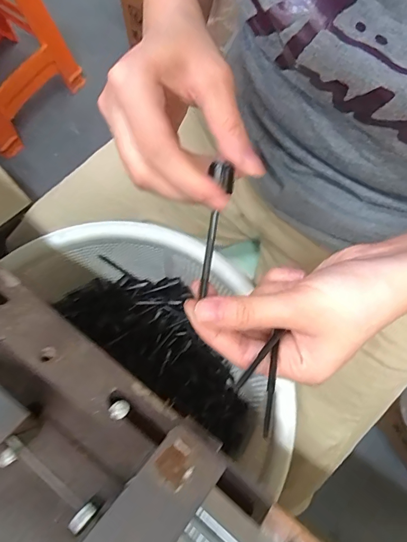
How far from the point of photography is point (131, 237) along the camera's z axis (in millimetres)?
444

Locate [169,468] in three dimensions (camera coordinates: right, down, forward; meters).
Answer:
(-0.010, 0.057, 0.116)

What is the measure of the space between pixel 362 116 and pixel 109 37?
1304 millimetres

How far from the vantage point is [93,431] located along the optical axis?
181 mm

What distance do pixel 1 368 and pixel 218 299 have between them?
11.1 cm

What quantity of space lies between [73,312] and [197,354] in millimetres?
164

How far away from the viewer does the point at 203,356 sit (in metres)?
0.483

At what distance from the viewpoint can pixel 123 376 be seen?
0.196 meters

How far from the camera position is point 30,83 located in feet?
3.409

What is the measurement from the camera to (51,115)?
1123 mm

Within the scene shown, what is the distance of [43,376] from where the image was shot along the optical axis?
18.9 cm

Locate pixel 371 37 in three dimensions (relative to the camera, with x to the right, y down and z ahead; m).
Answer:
(0.086, -0.120, 0.204)

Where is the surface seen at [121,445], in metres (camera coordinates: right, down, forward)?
(-0.037, 0.079, 0.180)

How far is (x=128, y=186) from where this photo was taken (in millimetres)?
442

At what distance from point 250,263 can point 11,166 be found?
89.5 cm

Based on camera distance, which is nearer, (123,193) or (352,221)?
(352,221)

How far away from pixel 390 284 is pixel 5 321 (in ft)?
0.645

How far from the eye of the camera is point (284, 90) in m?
0.292

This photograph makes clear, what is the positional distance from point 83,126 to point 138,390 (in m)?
1.073

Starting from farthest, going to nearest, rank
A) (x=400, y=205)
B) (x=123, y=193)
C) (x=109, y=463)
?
(x=123, y=193), (x=400, y=205), (x=109, y=463)

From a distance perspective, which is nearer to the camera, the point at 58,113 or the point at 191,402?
the point at 191,402

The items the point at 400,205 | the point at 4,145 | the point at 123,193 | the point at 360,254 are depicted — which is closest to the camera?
the point at 360,254

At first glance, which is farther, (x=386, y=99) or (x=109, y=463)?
(x=386, y=99)
